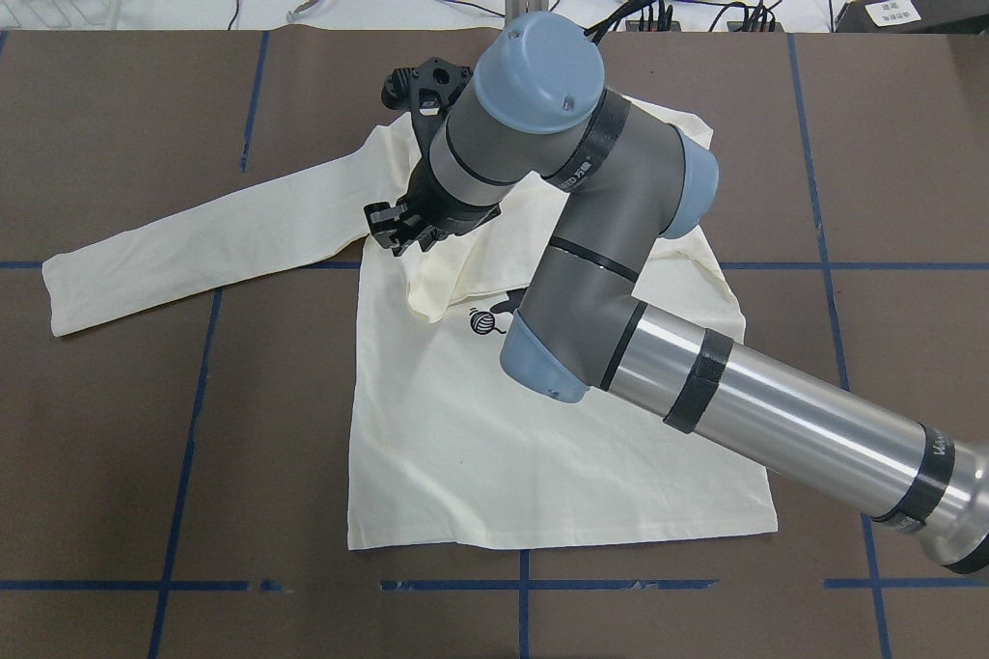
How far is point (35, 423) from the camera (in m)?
0.820
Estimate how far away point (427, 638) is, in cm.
73.6
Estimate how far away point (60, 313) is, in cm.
85.4
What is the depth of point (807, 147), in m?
0.975
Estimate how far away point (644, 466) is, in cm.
80.2
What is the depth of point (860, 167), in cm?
96.1
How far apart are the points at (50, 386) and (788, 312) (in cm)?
93.1
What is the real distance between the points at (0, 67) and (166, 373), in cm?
59.3
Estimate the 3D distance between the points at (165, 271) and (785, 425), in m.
0.802
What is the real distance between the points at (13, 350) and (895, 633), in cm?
110.7
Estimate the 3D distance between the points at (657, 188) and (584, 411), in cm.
39.1
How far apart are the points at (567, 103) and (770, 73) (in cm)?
72.2
